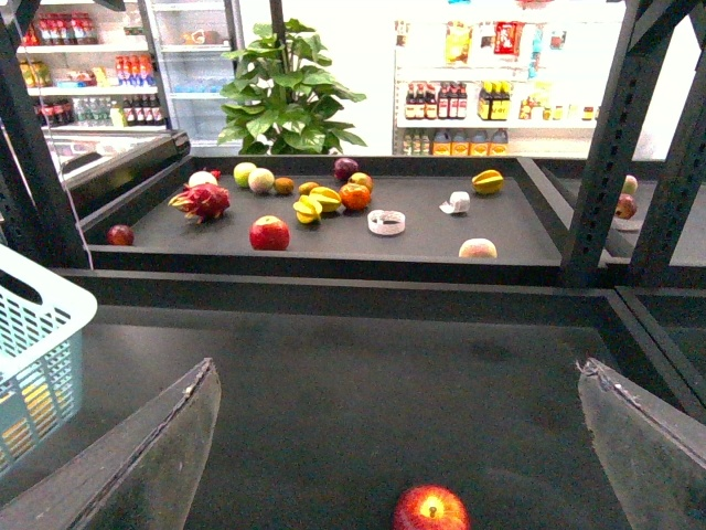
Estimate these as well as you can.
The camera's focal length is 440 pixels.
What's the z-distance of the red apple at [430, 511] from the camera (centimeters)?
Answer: About 43.8 cm
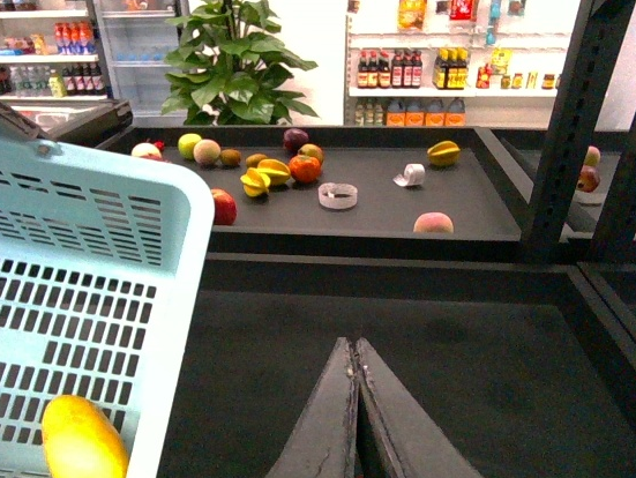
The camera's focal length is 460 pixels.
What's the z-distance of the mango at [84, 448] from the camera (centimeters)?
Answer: About 35.7 cm
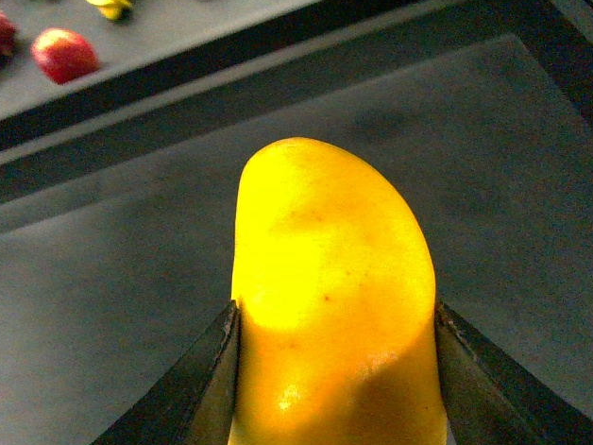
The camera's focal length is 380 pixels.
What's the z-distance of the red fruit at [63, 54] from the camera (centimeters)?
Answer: About 64.7 cm
